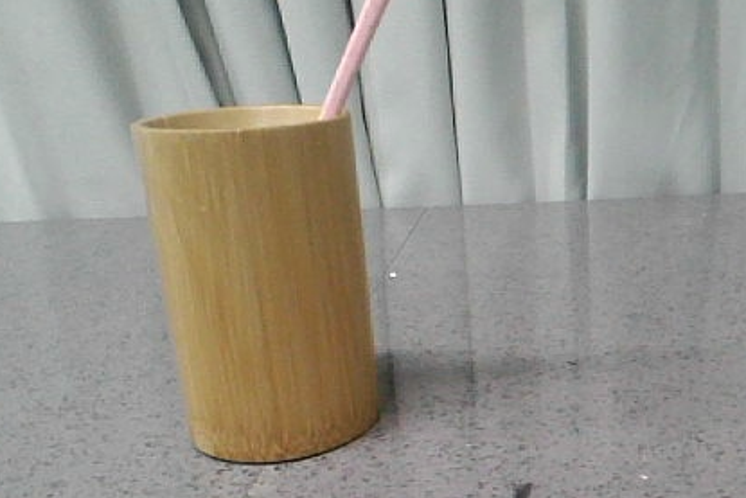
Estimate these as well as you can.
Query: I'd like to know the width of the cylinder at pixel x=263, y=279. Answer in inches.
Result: 3.0 in.
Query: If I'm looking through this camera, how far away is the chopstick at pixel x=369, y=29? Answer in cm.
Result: 32.9 cm.
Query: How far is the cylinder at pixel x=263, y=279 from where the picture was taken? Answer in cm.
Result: 32.7 cm.
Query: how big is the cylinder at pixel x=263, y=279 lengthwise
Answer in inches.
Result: 5.9 in.
